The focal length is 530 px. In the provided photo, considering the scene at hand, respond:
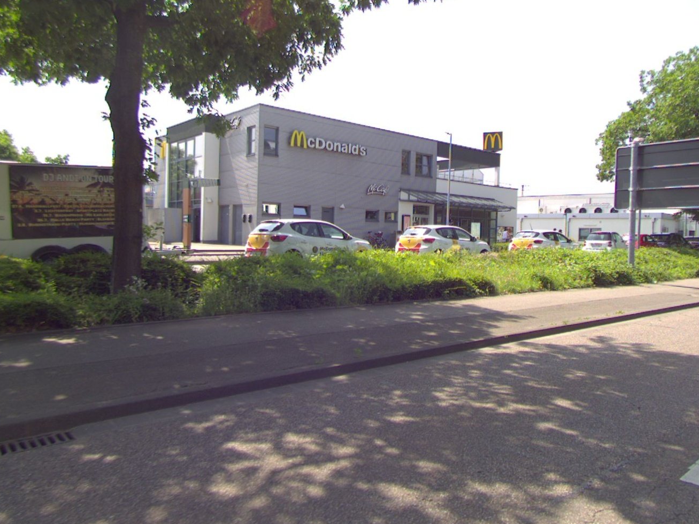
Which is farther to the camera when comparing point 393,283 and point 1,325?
point 393,283

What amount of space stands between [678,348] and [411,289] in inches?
198

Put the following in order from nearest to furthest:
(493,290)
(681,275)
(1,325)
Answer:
(1,325) → (493,290) → (681,275)

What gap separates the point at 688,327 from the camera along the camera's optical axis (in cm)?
1014

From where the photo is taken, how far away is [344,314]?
931 centimetres

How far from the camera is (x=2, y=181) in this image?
33.3 feet

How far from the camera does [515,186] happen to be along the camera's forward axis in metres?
45.6

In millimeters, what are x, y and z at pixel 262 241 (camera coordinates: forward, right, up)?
(14244, -2349, 527)

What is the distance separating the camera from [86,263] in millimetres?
9816

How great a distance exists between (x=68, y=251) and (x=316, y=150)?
22.3 m

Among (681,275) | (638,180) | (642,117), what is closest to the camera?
(638,180)

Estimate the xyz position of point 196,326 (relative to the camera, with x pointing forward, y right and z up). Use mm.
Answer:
(7688, -2210, -898)

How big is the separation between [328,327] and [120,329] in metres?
2.93

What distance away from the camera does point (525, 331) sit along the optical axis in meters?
8.80

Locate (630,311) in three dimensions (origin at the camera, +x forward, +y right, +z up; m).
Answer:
(11.65, 6.12, -1.03)

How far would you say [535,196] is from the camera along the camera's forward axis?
3034 inches

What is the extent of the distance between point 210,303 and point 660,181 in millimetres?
17467

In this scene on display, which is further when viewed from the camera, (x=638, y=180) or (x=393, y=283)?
(x=638, y=180)

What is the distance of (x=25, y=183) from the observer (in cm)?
1035

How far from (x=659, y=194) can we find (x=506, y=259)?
20.9 feet

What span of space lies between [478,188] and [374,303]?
33.7 metres

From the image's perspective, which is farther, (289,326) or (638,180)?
(638,180)

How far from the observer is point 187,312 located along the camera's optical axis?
8.64 m
